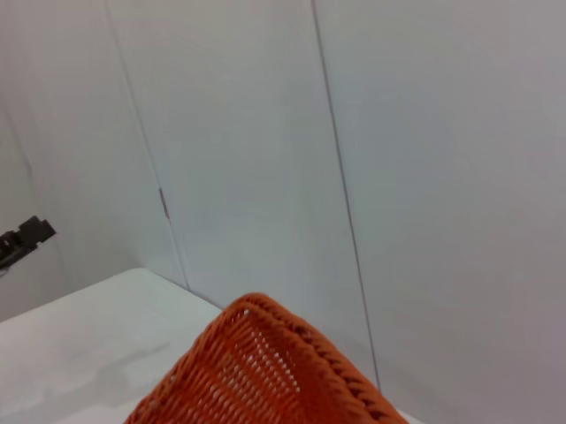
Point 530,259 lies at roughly 0.329 meters from the camera.
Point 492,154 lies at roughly 0.331 meters from the camera.
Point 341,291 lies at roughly 0.499 meters from the camera.
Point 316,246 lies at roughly 0.506 meters from the camera.
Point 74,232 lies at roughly 1.180 meters from the camera.
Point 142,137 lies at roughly 0.741 meters from the camera.
